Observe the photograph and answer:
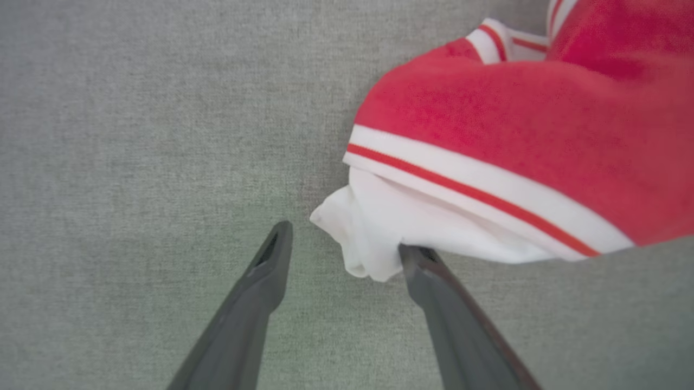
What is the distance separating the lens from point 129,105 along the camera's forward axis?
11.8cm

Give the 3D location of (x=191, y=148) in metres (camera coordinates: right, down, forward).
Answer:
(-0.069, -0.017, 0.117)

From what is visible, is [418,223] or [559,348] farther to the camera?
[559,348]

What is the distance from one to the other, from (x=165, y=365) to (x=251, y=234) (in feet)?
0.25

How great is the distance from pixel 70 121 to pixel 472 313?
0.585ft

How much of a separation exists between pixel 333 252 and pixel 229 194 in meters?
0.05

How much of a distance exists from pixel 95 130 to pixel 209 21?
0.237ft

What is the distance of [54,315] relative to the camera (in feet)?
0.39

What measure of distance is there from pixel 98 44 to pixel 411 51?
147mm

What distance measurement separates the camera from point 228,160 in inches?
4.63

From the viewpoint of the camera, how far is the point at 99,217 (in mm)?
118

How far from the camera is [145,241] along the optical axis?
119mm

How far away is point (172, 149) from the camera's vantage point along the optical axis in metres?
0.12

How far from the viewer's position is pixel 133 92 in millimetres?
118

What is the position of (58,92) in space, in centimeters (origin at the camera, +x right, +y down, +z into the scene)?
(-13.7, -4.5, 11.9)

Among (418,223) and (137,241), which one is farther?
(137,241)

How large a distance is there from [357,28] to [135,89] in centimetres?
10.4

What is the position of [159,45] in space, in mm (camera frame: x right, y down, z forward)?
(-86, -65, 119)

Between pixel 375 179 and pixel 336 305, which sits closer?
pixel 375 179

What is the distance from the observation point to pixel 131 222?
0.388 feet

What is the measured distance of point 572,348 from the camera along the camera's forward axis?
12.8 cm
